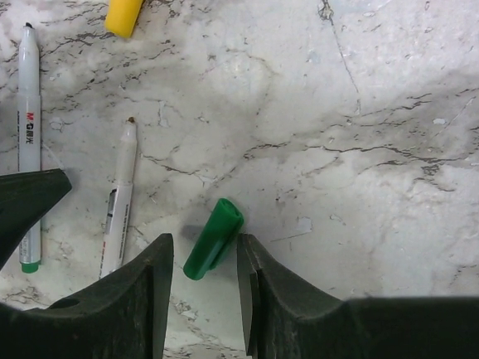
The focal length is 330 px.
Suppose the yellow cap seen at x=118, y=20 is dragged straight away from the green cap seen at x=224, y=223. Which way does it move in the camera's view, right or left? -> left
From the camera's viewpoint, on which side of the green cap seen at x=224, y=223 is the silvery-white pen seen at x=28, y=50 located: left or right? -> left
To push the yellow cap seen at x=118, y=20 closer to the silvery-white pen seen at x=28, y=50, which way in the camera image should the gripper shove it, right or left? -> left
